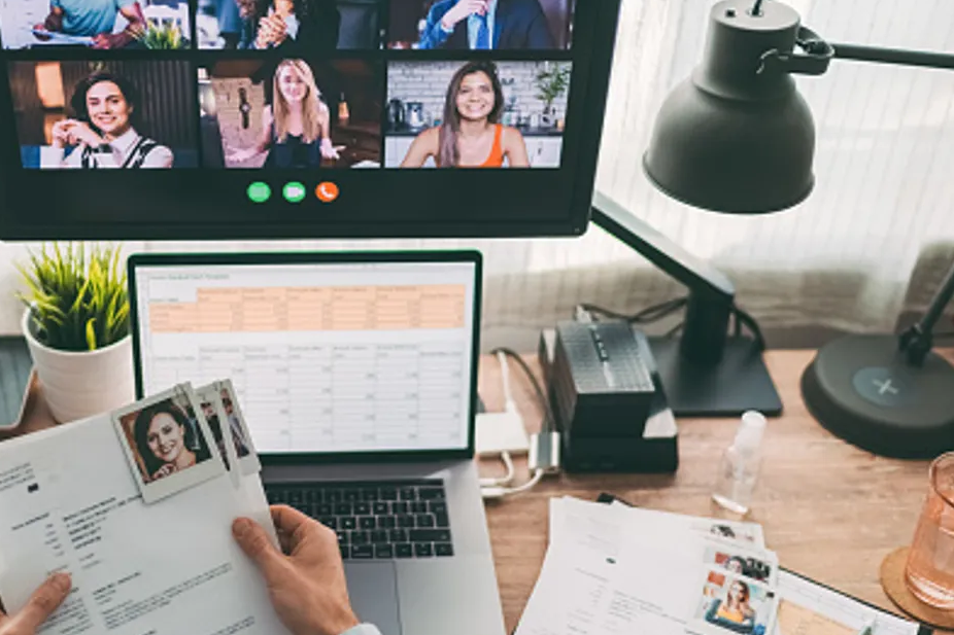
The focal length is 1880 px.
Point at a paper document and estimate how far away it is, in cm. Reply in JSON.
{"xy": [121, 527], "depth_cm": 140.6}
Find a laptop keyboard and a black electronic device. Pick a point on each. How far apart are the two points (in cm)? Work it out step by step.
Laptop keyboard: at (375, 515), depth ≈ 158.2 cm
Black electronic device: at (610, 447), depth ≈ 163.9 cm
Difference in the image plane ≈ 21.2 cm
Depth difference = 163.9 - 158.2 = 5.7 cm
Total distance = √(difference in the image plane² + depth difference²) = √(21.2² + 5.7²) = 22.0 cm
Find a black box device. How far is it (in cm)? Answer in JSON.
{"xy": [608, 398], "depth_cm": 161.6}
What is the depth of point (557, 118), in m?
1.473
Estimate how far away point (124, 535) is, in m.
1.407
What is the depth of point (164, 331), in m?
1.578
